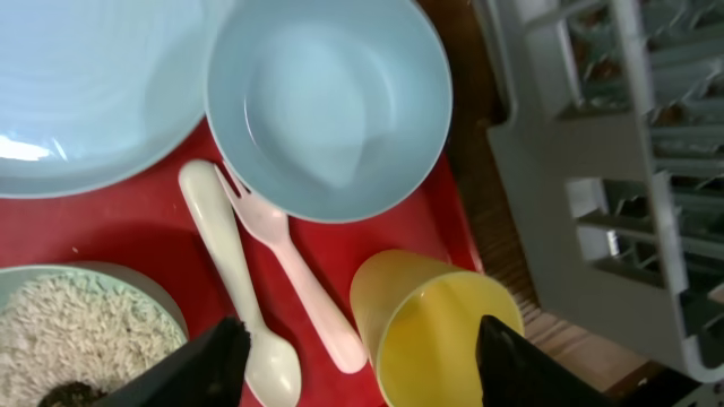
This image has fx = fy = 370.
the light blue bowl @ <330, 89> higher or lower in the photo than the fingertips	higher
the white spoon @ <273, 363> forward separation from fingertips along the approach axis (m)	0.082
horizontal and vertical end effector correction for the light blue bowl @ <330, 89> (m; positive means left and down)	+0.018, -0.039
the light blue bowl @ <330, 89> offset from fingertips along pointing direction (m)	0.148
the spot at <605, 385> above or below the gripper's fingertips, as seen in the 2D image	below
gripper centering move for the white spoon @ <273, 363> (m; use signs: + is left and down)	+0.052, +0.107
